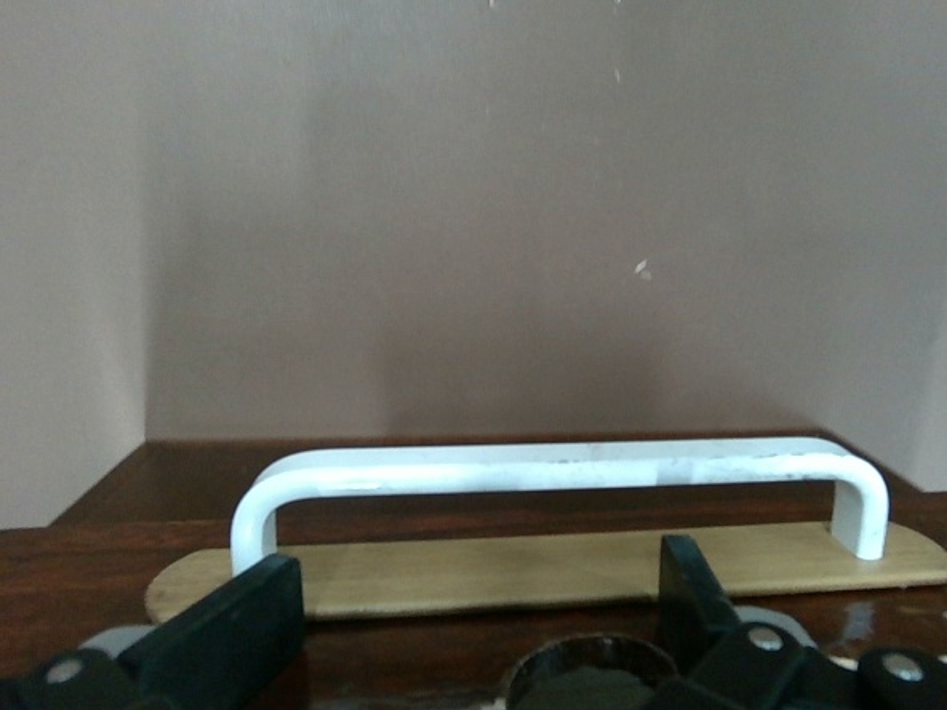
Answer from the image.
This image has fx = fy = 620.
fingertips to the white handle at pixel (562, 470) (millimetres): 39
